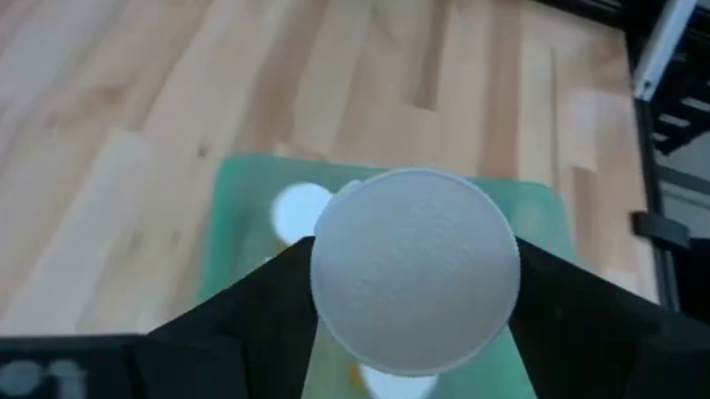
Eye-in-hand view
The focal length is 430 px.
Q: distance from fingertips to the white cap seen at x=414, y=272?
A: 0.018 m
